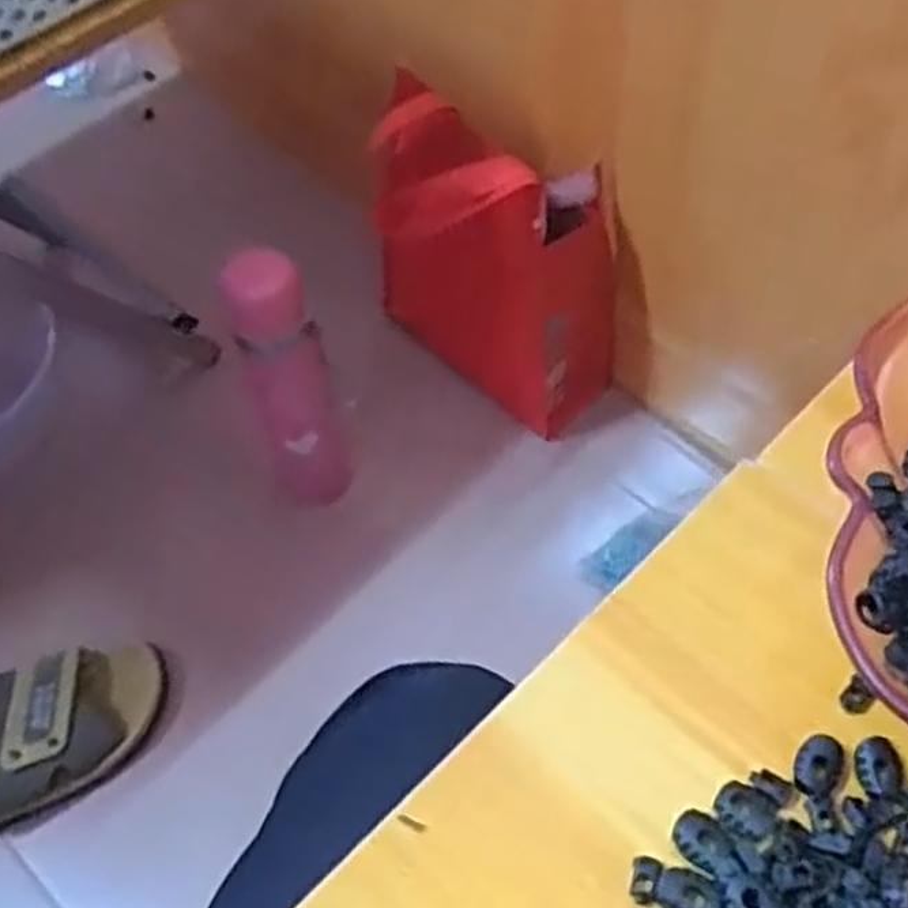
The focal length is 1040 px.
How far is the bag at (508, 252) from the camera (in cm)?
94.1
